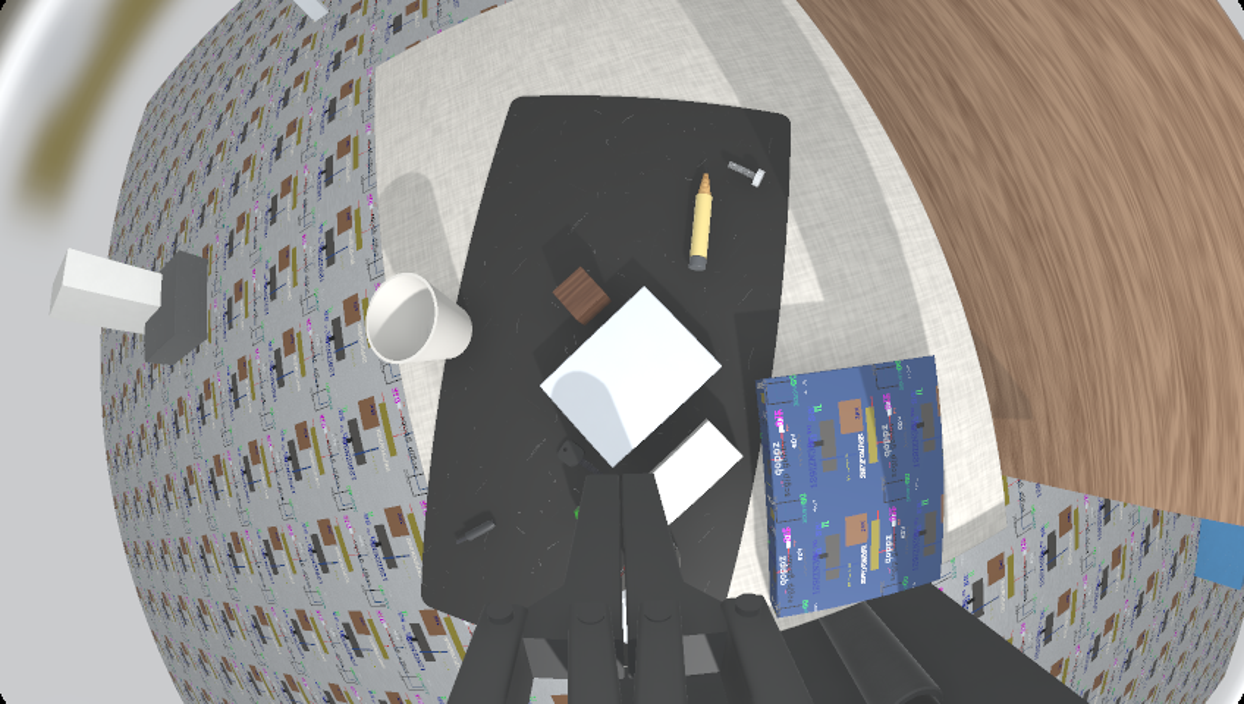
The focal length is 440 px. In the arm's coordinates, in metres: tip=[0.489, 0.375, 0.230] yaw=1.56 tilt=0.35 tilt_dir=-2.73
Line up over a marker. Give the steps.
Marker: at (701, 226)
Going straight down, the gripper lands at: (665, 423)
Gap right in the image ≈ 0.046 m
Gap up in the image ≈ 0.191 m
Image right, in the arm's axes = (cos(yaw), sin(yaw)) = (cos(1.56), sin(1.56)) = (0.011, 1.000)
Image up, in the arm's axes = (-sin(yaw), cos(yaw)) = (-1.000, 0.011)
Move = gap right · image right + gap up · image up = 0.046 · (0.011, 1.000) + 0.191 · (-1.000, 0.011) = (-0.190, 0.048) m
Goal = tip + move = (0.489, 0.375) + (-0.190, 0.048) = (0.299, 0.423) m
Length of the move = √((-0.190)² + 0.048²) = 0.196 m
Already lined up (within 0.02 m)? 0.196 ≥ 0.02, so no
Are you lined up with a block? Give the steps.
Block: at (693, 468)
Going straight down, the gripper lands at: (665, 423)
Gap right in the image ≈ 0.025 m
Gap up in the image ≈ -0.041 m
Image right, in the arm's axes = (cos(yaw), sin(yaw)) = (cos(1.56), sin(1.56)) = (0.011, 1.000)
Image up, in the arm's axes = (-sin(yaw), cos(yaw)) = (-1.000, 0.011)
Move = gap right · image right + gap up · image up = 0.025 · (0.011, 1.000) + (-0.041) · (-1.000, 0.011) = (0.041, 0.025) m
Goal = tip + move = (0.489, 0.375) + (0.041, 0.025) = (0.530, 0.400) m
Length of the move = √(0.041² + 0.025²) = 0.048 m
Lined up (within 0.02 m)? 0.048 ≥ 0.02, so no
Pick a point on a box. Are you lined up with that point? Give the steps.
Box: at (630, 376)
Going straight down, the gripper lands at: (665, 423)
Gap right in the image ≈ -0.030 m
Gap up in the image ≈ 0.046 m
Image right, in the arm's axes = (cos(yaw), sin(yaw)) = (cos(1.56), sin(1.56)) = (0.011, 1.000)
Image up, in the arm's axes = (-sin(yaw), cos(yaw)) = (-1.000, 0.011)
Move = gap right · image right + gap up · image up = -0.030 · (0.011, 1.000) + 0.046 · (-1.000, 0.011) = (-0.046, -0.029) m
Goal = tip + move = (0.489, 0.375) + (-0.046, -0.029) = (0.443, 0.346) m
Length of the move = √((-0.046)² + (-0.029)²) = 0.054 m
Lined up (within 0.02 m)? 0.054 ≥ 0.02, so no
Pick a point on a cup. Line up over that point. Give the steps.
Cup: at (412, 320)
Going straight down, the gripper lands at: (665, 423)
Gap right in the image ≈ -0.263 m
Gap up in the image ≈ 0.113 m
Image right, in the arm's axes = (cos(yaw), sin(yaw)) = (cos(1.56), sin(1.56)) = (0.011, 1.000)
Image up, in the arm's axes = (-sin(yaw), cos(yaw)) = (-1.000, 0.011)
Move = gap right · image right + gap up · image up = -0.263 · (0.011, 1.000) + 0.113 · (-1.000, 0.011) = (-0.116, -0.262) m
Goal = tip + move = (0.489, 0.375) + (-0.116, -0.262) = (0.373, 0.113) m
Length of the move = √((-0.116)² + (-0.262)²) = 0.287 m
Already lined up (within 0.02 m)? 0.287 ≥ 0.02, so no
